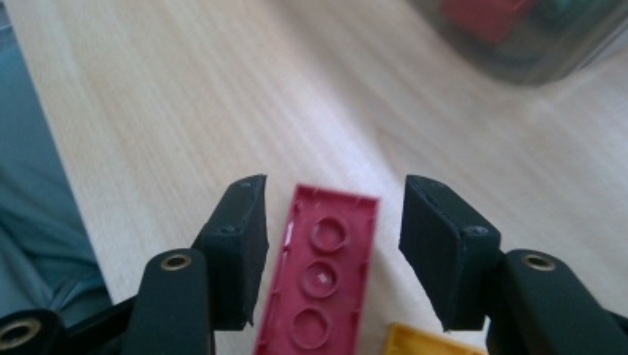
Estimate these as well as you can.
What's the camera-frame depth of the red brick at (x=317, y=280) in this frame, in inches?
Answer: 4.7
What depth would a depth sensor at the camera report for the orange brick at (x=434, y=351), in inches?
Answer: 4.6
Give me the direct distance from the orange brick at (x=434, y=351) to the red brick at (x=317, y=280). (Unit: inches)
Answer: 1.8
